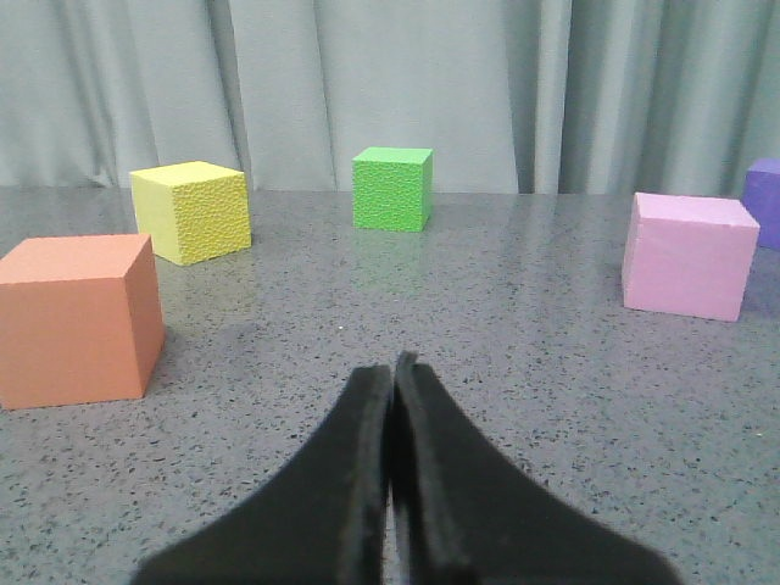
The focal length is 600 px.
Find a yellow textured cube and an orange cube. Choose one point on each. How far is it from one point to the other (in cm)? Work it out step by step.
Yellow textured cube: pixel (193, 211), depth: about 43.0 cm
Orange cube: pixel (77, 319), depth: about 26.2 cm
Gap across the image: about 6.3 cm
Depth gap = 43.0 - 26.2 = 16.8 cm
Distance = sqrt(gap across the image^2 + depth gap^2) = sqrt(6.3^2 + 16.8^2) = 17.9 cm
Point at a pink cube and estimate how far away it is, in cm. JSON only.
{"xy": [689, 255], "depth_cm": 35.1}
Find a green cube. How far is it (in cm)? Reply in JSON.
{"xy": [393, 188], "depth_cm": 50.3}
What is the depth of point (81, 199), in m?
0.609
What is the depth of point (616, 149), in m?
0.636
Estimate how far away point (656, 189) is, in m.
0.674
